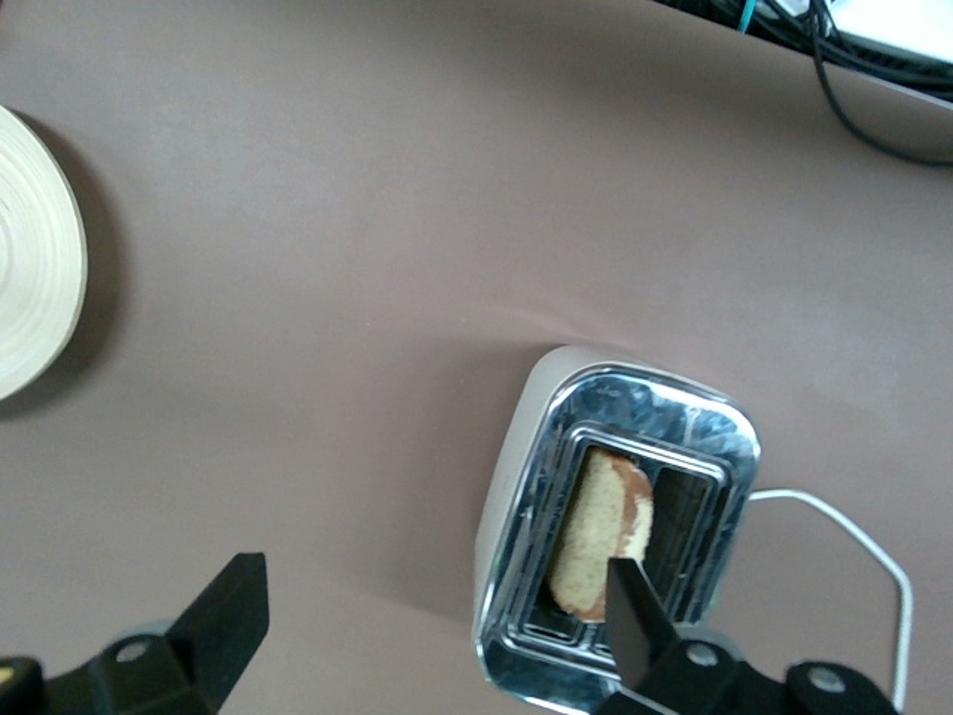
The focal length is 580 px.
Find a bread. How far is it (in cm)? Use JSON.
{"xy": [606, 522], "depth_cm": 35.9}
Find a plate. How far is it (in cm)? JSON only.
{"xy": [40, 222], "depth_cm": 51.0}
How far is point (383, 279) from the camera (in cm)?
54.5
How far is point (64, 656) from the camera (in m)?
0.586
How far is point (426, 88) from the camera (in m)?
0.527
